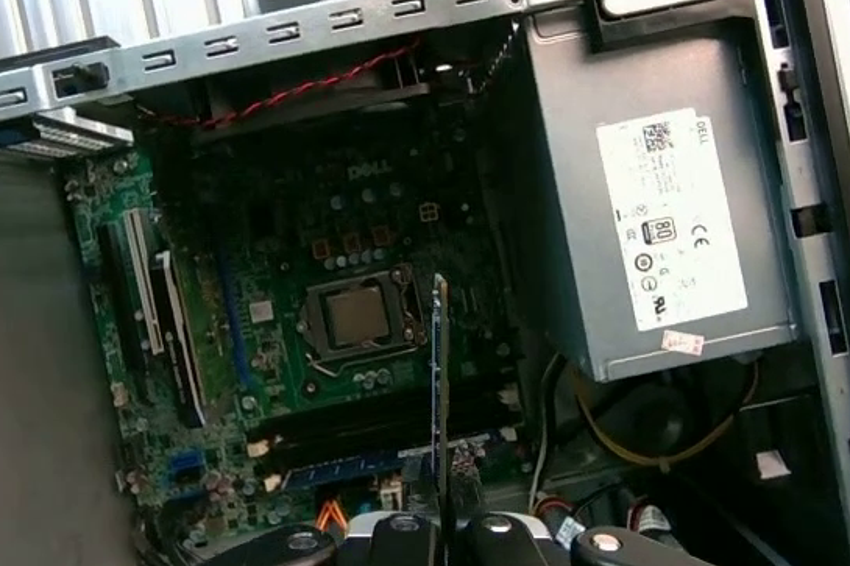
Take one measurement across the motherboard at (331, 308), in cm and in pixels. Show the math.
Physical size ≈ 24.5 cm
Edge pixels: (103, 351), (503, 276)
Apparent size = sqrt((503 - 103)^2 + (351 - 276)^2) = 407 px
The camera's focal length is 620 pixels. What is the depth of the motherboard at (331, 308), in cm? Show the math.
Distance = focal length * physical size / apparent size = 620 * 24.5 / 407 = 37.3 cm
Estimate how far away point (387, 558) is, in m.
0.104
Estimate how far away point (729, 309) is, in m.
0.229
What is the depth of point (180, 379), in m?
0.302
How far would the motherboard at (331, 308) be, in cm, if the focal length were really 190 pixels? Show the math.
Distance = focal length * physical size / apparent size = 190 * 24.5 / 407 = 11.4 cm
